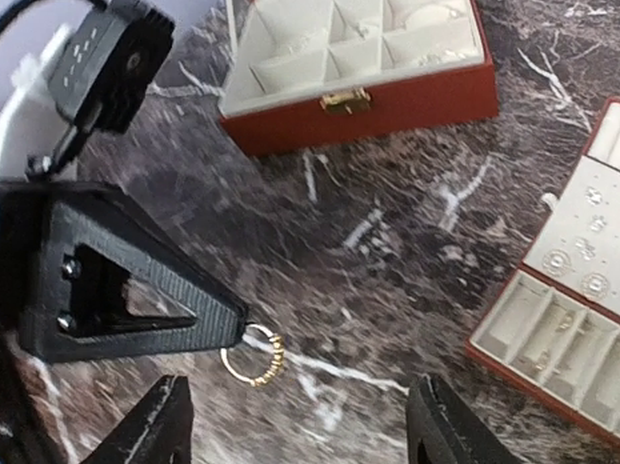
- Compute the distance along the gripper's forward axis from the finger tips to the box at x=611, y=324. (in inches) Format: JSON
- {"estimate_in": 3.3}
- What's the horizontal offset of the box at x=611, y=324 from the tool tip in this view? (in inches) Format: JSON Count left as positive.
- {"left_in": -6.8}
